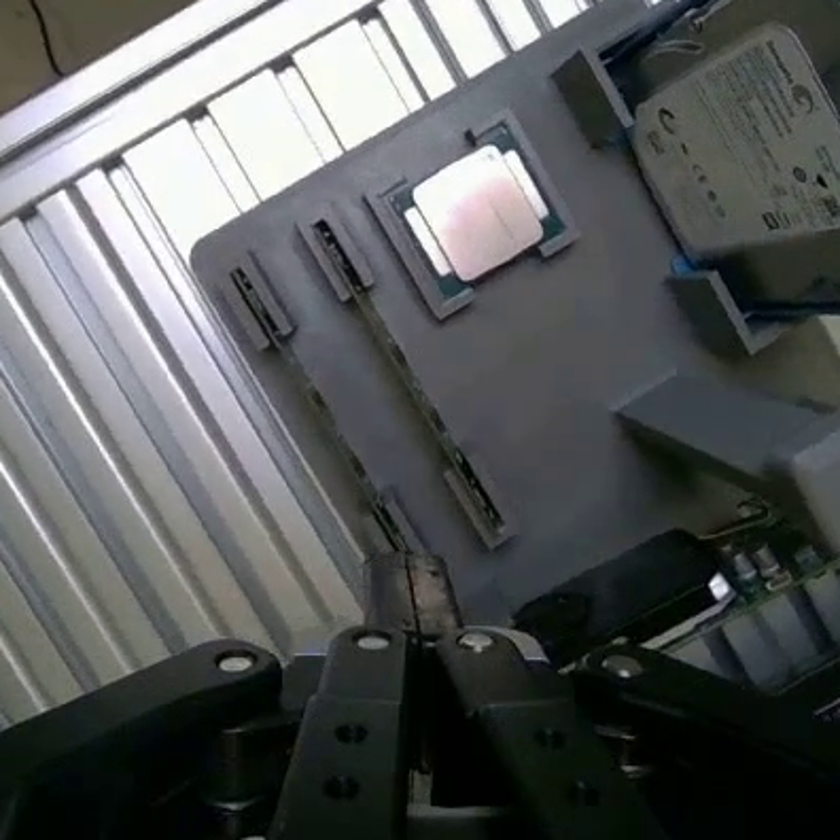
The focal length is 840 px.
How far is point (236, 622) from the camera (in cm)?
34.8
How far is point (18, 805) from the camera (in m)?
0.076
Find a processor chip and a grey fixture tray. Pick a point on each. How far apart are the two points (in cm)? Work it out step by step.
Processor chip: pixel (476, 213), depth ≈ 31.6 cm
Grey fixture tray: pixel (571, 378), depth ≈ 33.4 cm
Difference across the image ≈ 7.6 cm
Depth difference = 33.4 - 31.6 = 1.8 cm
Distance = √(difference across the image² + depth difference²) = √(7.6² + 1.8²) = 7.8 cm
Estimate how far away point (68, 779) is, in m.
0.083
